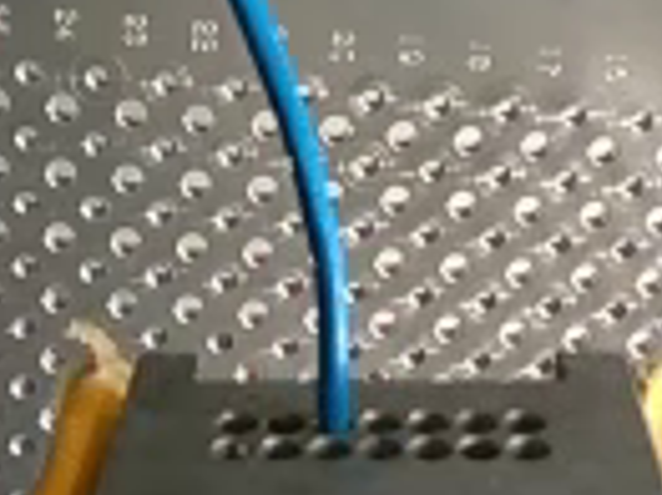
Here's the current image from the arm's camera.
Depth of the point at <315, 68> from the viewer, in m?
It's roughly 0.440 m from the lens.
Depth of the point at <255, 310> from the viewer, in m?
It's roughly 0.467 m from the lens.
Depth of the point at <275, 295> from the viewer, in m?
It's roughly 0.463 m from the lens.
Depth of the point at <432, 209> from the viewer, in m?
It's roughly 0.454 m from the lens.
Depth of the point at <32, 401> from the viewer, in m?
It's roughly 0.476 m from the lens.
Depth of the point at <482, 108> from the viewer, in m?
It's roughly 0.443 m from the lens.
